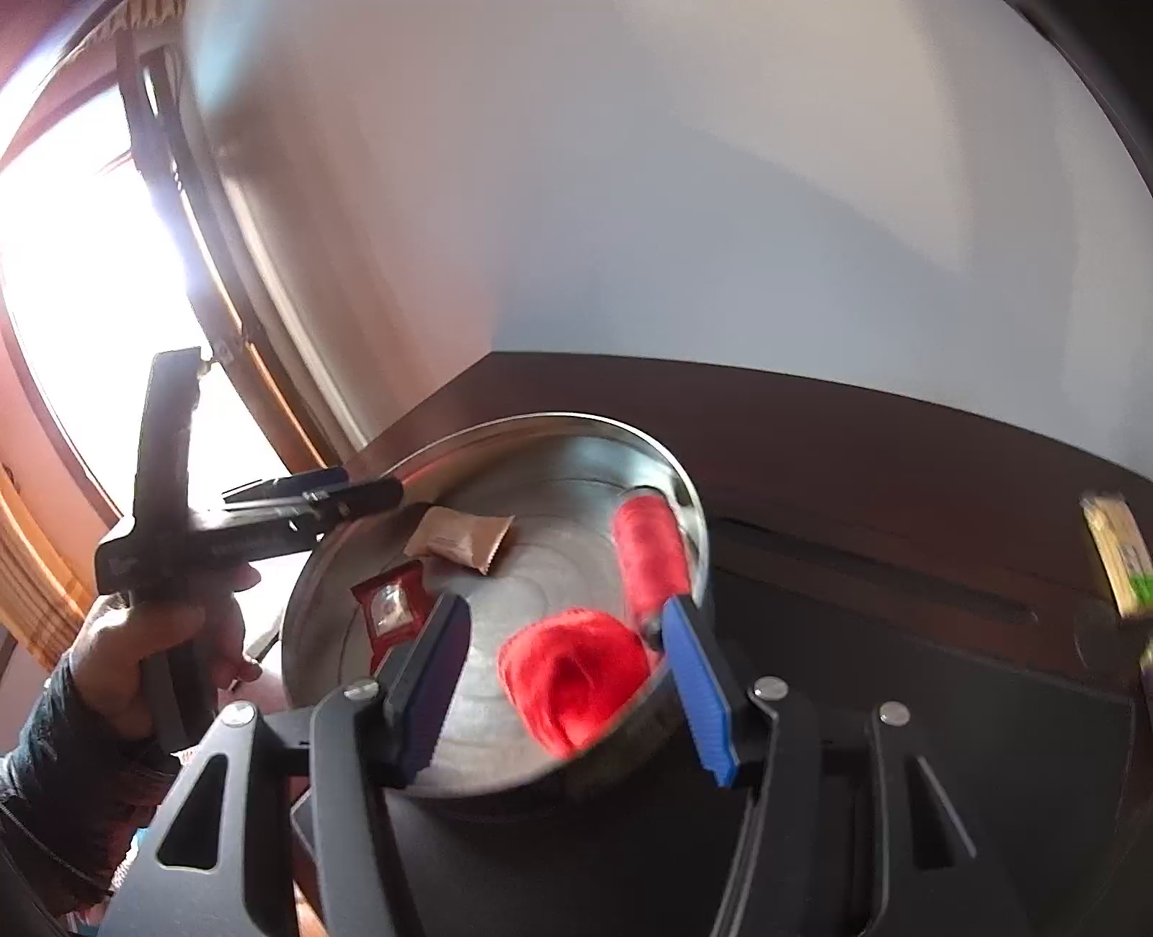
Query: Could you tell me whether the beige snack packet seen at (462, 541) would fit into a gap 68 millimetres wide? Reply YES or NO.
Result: YES
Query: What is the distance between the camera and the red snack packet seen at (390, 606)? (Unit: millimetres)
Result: 239 millimetres
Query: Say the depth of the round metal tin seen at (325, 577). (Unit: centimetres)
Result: 25.2 centimetres
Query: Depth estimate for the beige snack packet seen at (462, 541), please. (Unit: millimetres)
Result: 276 millimetres
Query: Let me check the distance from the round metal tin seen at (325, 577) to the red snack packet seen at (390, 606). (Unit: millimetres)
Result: 55 millimetres
